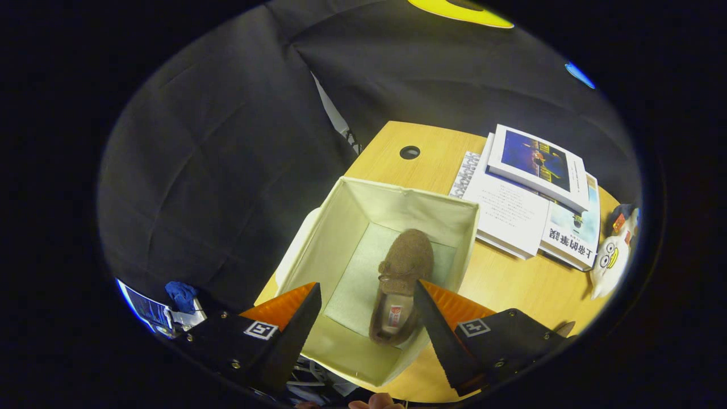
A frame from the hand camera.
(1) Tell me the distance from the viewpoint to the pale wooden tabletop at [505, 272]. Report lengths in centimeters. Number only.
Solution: 25.8
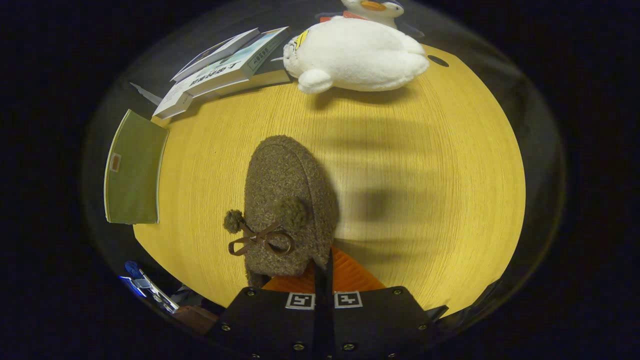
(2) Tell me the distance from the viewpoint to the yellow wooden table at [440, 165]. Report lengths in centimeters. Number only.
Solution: 17.0
